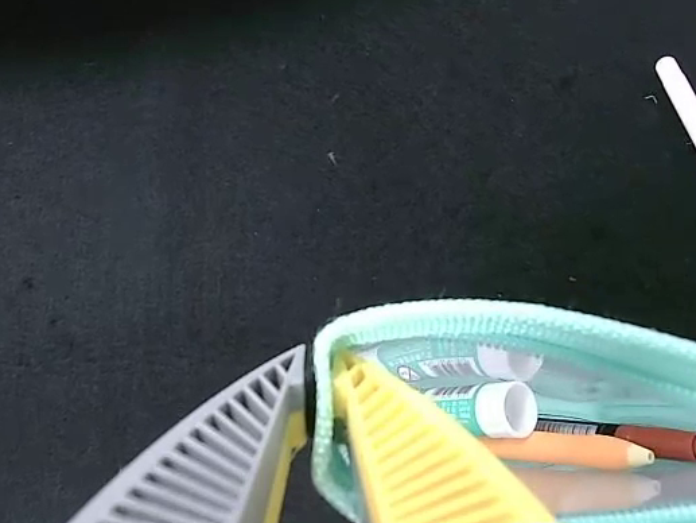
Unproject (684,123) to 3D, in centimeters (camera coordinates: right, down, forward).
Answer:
(16.5, -6.7, 30.2)

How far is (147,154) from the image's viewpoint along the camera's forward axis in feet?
1.00

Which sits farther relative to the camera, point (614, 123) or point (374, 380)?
point (614, 123)

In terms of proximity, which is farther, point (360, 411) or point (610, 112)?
point (610, 112)

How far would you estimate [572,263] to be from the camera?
0.961ft

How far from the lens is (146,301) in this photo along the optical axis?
0.29 meters

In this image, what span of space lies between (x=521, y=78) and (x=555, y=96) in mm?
19

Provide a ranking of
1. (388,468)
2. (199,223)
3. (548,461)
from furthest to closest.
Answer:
1. (199,223)
2. (548,461)
3. (388,468)

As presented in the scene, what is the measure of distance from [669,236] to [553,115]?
0.263ft

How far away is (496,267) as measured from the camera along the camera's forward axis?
0.29 m

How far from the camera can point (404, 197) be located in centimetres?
29.8

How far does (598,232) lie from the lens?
0.967ft

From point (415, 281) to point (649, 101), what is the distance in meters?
0.15

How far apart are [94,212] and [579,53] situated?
25.3cm

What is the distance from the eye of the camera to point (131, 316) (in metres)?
0.29

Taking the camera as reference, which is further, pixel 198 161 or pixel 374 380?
pixel 198 161

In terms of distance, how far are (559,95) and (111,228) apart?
9.06 inches

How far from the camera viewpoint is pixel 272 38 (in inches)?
12.32

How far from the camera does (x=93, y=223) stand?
299 millimetres

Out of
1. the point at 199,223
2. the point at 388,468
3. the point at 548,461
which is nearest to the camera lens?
the point at 388,468

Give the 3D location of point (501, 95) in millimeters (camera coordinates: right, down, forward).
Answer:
(76, -83, 306)

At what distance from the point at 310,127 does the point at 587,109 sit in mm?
137

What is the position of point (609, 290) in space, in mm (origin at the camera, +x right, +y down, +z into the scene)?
(124, 14, 291)
